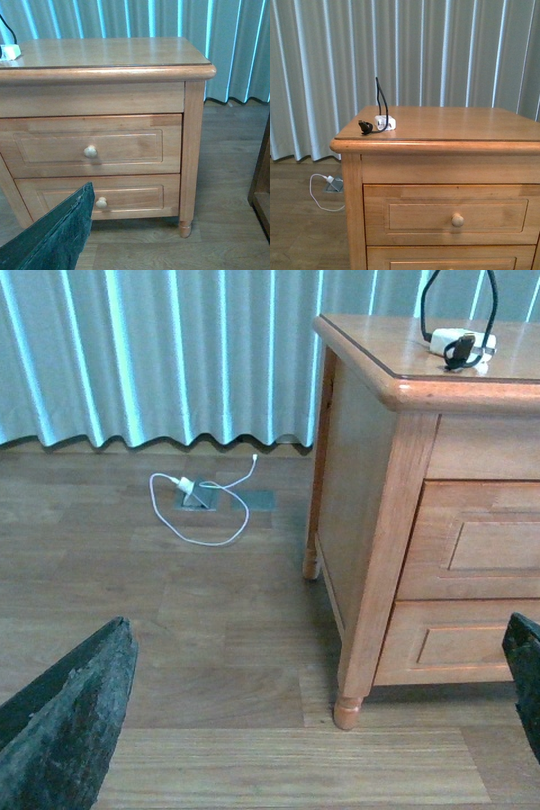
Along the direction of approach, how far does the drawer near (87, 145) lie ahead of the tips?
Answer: 31.4 centimeters.
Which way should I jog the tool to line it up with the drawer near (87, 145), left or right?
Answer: Left.
